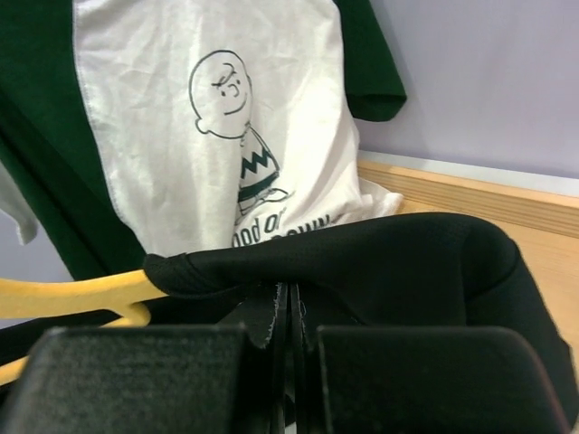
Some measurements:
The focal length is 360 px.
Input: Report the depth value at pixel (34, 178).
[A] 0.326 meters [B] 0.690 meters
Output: A
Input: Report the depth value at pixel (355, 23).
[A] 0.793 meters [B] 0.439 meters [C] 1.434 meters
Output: B
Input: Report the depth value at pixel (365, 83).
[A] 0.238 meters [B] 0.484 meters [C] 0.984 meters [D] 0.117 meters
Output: B
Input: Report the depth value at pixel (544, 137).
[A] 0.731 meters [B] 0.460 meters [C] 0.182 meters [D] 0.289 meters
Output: B
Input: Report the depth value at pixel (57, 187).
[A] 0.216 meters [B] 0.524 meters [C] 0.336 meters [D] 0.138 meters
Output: C
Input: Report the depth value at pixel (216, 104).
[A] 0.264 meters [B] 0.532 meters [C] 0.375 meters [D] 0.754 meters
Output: C
